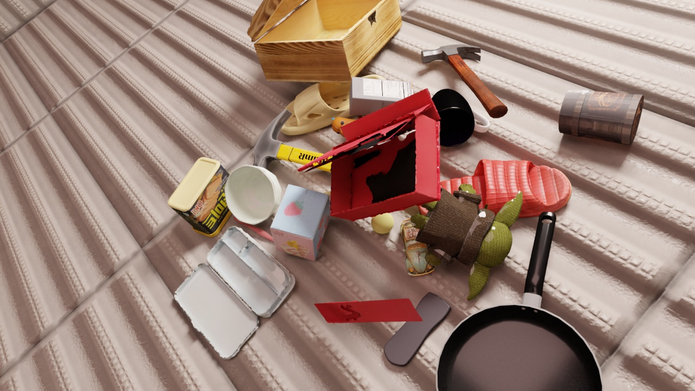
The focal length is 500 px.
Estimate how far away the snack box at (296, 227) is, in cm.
88.4
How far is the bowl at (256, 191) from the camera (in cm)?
98.9
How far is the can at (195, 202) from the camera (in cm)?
102.1
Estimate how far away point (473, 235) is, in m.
0.725
